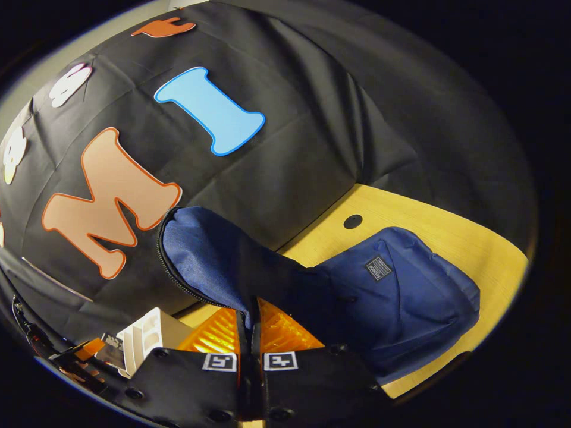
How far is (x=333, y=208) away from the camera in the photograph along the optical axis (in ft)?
1.982

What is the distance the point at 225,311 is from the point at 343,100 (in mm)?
626

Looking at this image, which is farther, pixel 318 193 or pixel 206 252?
pixel 318 193

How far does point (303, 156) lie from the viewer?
48.0 cm

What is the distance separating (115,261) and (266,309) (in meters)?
0.470

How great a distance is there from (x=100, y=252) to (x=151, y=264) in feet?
0.496

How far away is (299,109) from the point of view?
1.455ft

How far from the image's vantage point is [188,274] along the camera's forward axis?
0.105 m

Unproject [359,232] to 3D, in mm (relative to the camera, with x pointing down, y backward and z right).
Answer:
(51, -465, 194)

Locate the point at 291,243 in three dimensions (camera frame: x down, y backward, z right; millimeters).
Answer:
(99, -559, 20)

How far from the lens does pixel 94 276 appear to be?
0.290m

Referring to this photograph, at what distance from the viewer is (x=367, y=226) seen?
0.463 metres

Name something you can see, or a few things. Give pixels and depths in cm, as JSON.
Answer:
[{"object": "schoolbag", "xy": [392, 298], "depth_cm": 23.6}]

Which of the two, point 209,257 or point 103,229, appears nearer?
point 209,257

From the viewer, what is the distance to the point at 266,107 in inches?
16.37

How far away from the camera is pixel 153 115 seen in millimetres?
310

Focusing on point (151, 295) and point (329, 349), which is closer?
point (329, 349)

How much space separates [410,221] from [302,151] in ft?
1.108
